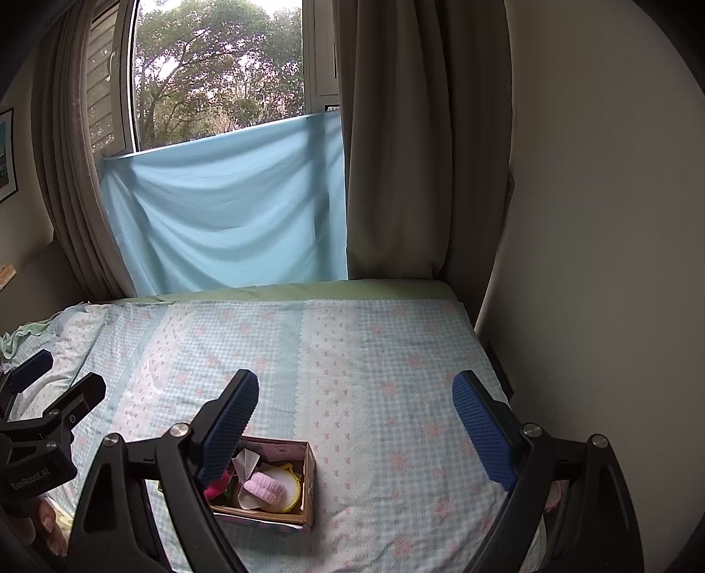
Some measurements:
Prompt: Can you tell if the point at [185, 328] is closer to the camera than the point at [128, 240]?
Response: yes

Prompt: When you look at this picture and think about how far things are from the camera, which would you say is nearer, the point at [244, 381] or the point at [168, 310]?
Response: the point at [244, 381]

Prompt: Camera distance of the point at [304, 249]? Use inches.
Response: 47.5 inches

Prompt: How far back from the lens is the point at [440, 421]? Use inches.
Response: 22.8 inches

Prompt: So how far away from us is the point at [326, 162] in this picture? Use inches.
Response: 38.4 inches

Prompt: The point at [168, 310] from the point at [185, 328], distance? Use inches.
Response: 6.9 inches

